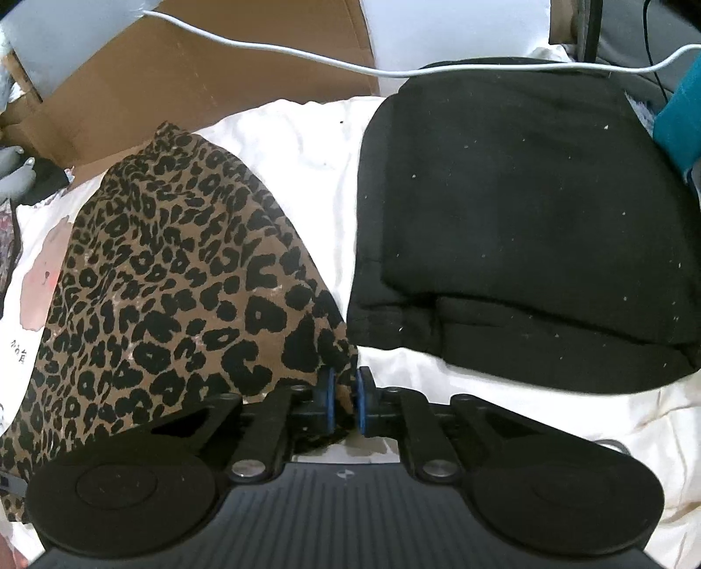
**Question:** Out of pixel <178, 74> and pixel <493, 175>, which one is the farther away?
a. pixel <178, 74>
b. pixel <493, 175>
**Answer:** a

**Question:** Estimate the camera's range to pixel <362, 301>.
a. 26.7 cm
b. 17.7 cm
**Answer:** b

**Question:** Is pixel <301, 369> more distant from the camera than 8 cm?
a. No
b. Yes
**Answer:** b

